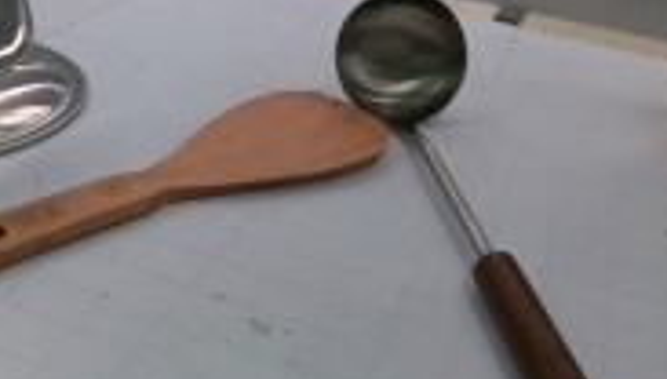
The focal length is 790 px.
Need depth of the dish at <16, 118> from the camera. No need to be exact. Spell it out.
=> three hundred sixty-seven millimetres
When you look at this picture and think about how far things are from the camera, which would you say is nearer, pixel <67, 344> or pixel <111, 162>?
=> pixel <67, 344>
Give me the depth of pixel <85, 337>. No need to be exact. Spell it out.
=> two hundred fifty-four millimetres
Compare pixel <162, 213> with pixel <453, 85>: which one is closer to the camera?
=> pixel <162, 213>
